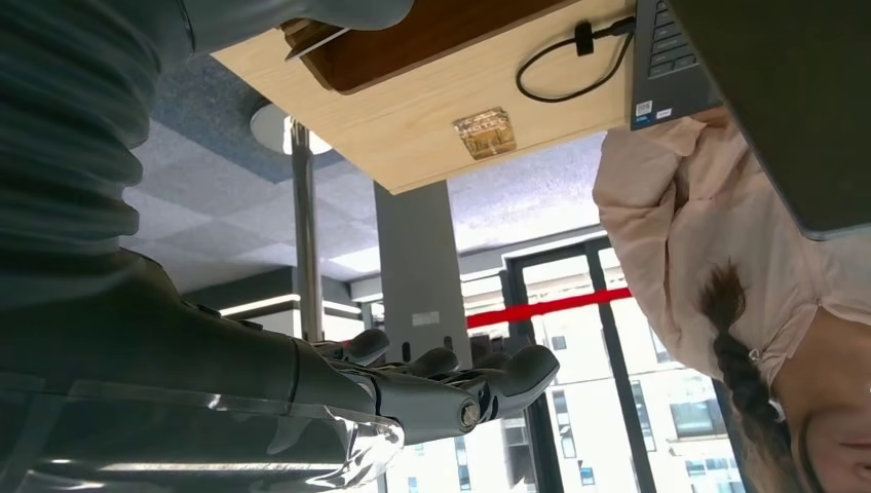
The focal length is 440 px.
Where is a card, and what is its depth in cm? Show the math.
Pixel: (485, 134)
Edge pixels: (463, 142), (512, 126)
Apparent size = √((512 − 463)² + (142 − 126)²) = 52 px
Actual size ≈ 5.8 cm
Depth = focal length × actual size / apparent size = 440 × 5.8 / 52 = 49.1 cm
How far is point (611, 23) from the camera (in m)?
0.369
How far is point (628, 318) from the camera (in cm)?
324.6
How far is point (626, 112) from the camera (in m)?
0.506
